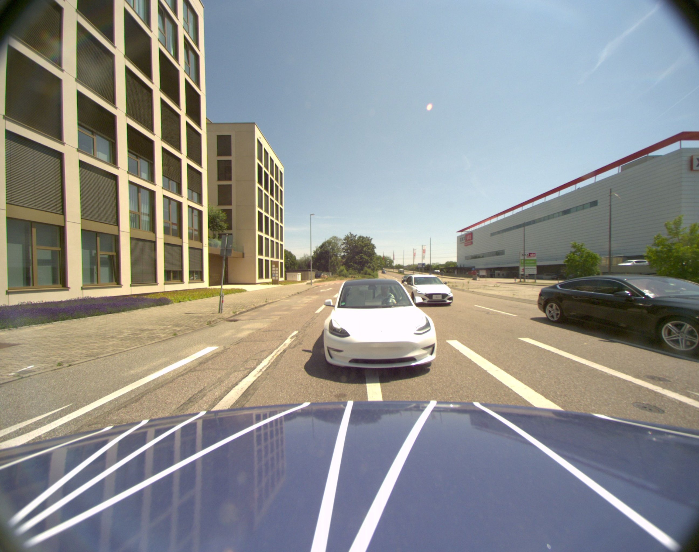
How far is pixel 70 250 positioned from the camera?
12.1m

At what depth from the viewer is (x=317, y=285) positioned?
35.2m

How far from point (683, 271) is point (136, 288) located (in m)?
48.9

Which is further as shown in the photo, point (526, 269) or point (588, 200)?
point (588, 200)

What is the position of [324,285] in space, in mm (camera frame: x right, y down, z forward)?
(-4054, 949, 36958)

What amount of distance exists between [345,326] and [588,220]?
319 ft

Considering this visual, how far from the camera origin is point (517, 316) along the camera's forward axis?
911 cm

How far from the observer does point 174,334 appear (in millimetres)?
7799

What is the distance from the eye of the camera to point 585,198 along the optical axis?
236ft

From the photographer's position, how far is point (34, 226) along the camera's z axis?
10906mm

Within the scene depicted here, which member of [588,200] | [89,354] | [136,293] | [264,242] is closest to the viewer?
[89,354]

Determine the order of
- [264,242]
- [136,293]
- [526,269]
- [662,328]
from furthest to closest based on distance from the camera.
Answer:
1. [526,269]
2. [264,242]
3. [136,293]
4. [662,328]

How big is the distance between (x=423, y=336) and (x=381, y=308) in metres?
2.03

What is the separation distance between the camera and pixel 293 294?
21657mm

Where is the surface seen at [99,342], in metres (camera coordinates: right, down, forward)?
(-6.84, 1.73, 6.67)

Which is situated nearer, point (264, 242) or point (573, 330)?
point (573, 330)

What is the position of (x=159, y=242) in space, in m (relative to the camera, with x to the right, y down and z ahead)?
(-13.69, -2.61, 17.54)

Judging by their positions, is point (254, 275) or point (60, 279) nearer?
point (60, 279)

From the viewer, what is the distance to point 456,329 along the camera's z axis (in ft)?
23.2

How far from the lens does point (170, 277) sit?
746 inches

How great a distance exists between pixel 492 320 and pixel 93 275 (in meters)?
19.9

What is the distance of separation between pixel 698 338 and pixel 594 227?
91695 millimetres

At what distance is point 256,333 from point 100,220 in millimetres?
13429
